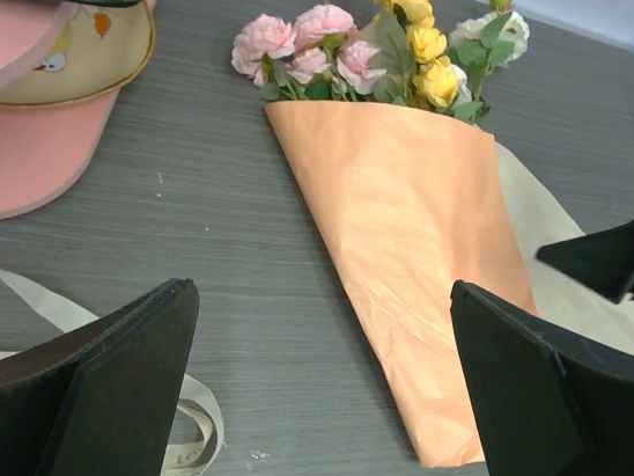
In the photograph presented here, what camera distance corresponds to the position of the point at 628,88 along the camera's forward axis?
0.741m

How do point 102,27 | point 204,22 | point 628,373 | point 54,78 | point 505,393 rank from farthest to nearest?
point 204,22 → point 102,27 → point 54,78 → point 505,393 → point 628,373

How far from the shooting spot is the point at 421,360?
43.0 centimetres

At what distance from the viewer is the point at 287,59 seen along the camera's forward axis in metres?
0.484

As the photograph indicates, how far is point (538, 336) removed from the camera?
93 mm

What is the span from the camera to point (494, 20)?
0.561m

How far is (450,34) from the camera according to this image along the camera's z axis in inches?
23.46

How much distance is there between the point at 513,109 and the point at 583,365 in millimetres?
634

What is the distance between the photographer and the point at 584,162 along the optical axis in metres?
0.646

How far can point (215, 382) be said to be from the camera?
15.89 inches

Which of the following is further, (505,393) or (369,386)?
(369,386)

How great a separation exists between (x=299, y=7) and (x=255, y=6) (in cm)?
5.7

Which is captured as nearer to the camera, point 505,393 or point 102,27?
point 505,393

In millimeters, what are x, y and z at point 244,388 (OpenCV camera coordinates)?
(-64, 135, 409)

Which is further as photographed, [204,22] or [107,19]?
[204,22]

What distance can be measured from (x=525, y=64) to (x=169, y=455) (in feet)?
2.260

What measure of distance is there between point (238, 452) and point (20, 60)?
32.9 centimetres

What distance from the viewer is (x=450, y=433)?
420mm

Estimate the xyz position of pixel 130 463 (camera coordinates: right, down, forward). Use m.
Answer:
(-0.041, 0.050, 0.101)

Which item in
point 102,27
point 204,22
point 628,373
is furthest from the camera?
point 204,22

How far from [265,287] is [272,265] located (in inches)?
0.91

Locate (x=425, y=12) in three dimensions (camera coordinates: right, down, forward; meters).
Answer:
(0.118, -0.245, 0.484)

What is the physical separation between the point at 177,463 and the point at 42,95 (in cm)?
32.7
